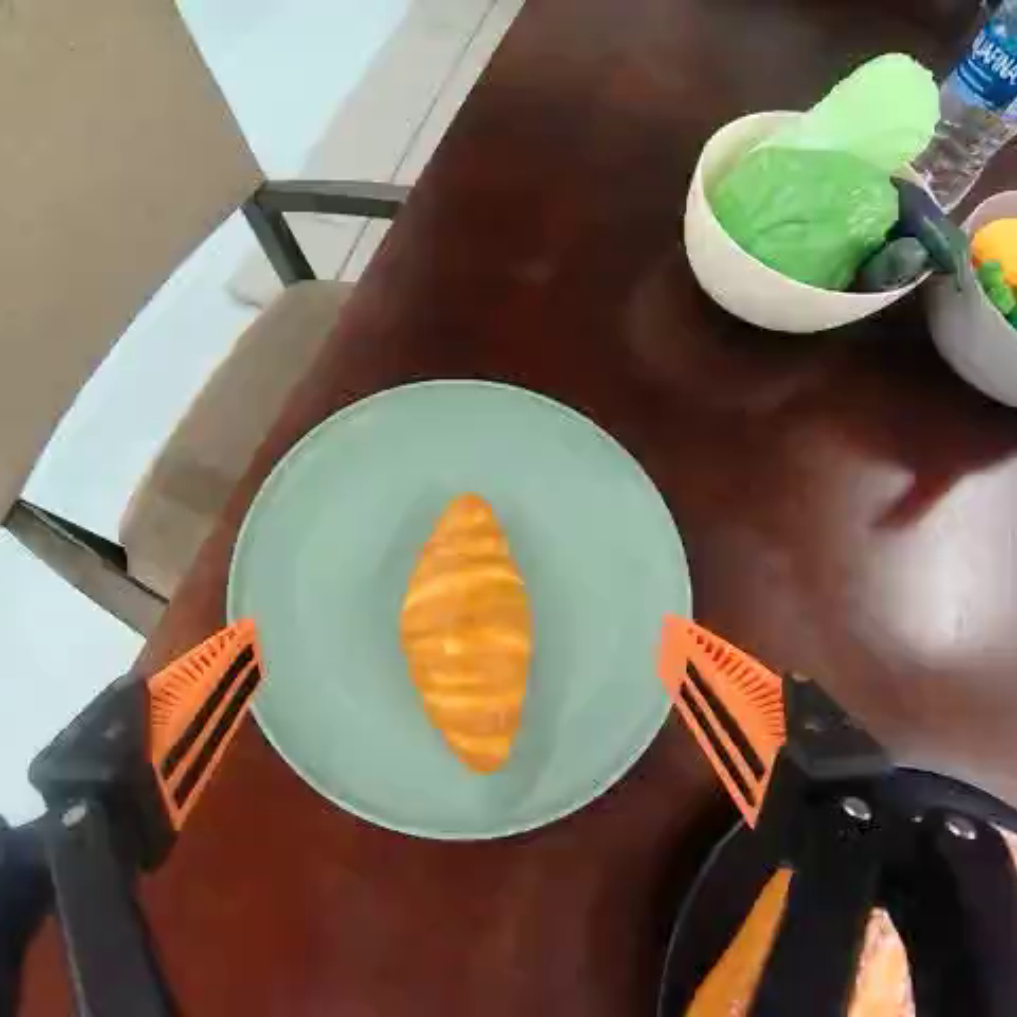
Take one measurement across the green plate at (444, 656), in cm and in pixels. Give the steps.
True size ≈ 26.3 cm
Edges: (404, 832), (506, 386)
Apparent size = √((506 − 404)² + (832 − 386)²) = 458 px
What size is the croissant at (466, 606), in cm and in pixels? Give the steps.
True size ≈ 14.2 cm
Edges: (466, 494), (466, 765)
Apparent size = 765 − 494 = 271 px
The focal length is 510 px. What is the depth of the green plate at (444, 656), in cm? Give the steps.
Depth = focal length × true size ÷ apparent size = 510 × 26.3 ÷ 458 = 29.3 cm
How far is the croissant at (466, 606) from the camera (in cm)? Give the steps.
Depth = focal length × true size ÷ apparent size = 510 × 14.2 ÷ 271 = 26.7 cm
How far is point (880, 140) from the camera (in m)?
0.308
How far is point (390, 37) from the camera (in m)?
1.693
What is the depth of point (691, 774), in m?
0.273
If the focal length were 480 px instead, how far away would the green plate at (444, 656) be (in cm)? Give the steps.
Depth = focal length × true size ÷ apparent size = 480 × 26.3 ÷ 458 = 27.6 cm
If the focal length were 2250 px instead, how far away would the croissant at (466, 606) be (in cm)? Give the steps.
Depth = focal length × true size ÷ apparent size = 2250 × 14.2 ÷ 271 = 117.9 cm
